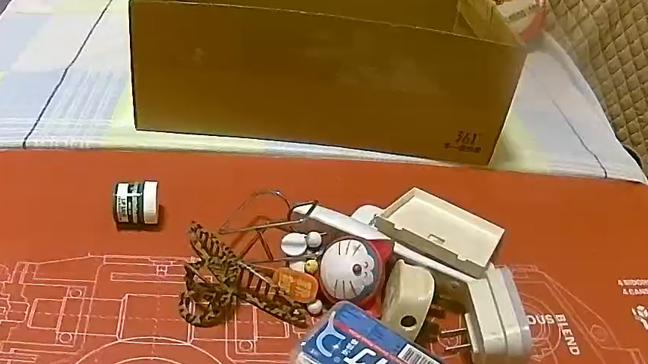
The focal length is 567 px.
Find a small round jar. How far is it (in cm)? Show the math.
Location: (135, 204)
Edge pixels: (112, 204), (159, 204)
Size in pixels = 159 − 112 = 47 px
Actual size ≈ 3.4 cm
Distance from the camera = focal length × actual size ÷ size in pixels = 567 × 3.4 ÷ 47 = 41.0 cm
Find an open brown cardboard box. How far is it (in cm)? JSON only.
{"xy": [321, 79], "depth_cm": 45.4}
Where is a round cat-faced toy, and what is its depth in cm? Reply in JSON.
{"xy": [350, 268], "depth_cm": 34.6}
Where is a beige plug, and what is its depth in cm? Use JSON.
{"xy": [407, 298], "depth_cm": 32.9}
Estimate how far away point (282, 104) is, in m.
0.47
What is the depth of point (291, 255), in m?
0.37
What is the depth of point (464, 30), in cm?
56.5
